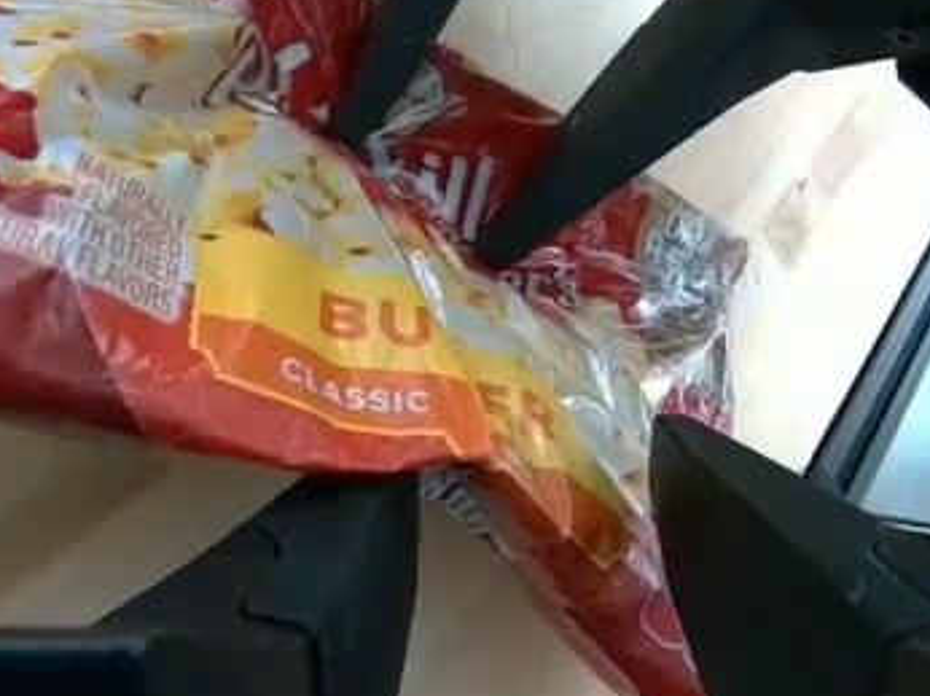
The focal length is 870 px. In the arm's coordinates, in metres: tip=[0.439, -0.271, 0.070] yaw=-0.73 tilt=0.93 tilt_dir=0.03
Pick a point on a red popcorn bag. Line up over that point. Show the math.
Red popcorn bag: pixel (127, 165)
Going straight down, the gripper lands at: (534, 456)
Gap right in the picture ≈ -0.048 m
Gap up in the picture ≈ 0.031 m
Picture right, in the arm's axes = (cos(yaw), sin(yaw)) = (cos(-0.73), sin(-0.73)) = (0.745, -0.667)
Picture up, in the arm's axes = (-sin(yaw), cos(yaw)) = (0.667, 0.745)
Move = gap right × picture right + gap up × picture up = -0.048 × (0.745, -0.667) + 0.031 × (0.667, 0.745) = (-0.015, 0.055) m
Target = tip + move = (0.439, -0.271) + (-0.015, 0.055) = (0.424, -0.216) m
Length of the move = √((-0.015)² + 0.055²) = 0.057 m
Lined up before moving (within 0.02 m)? 0.057 ≥ 0.02, so no
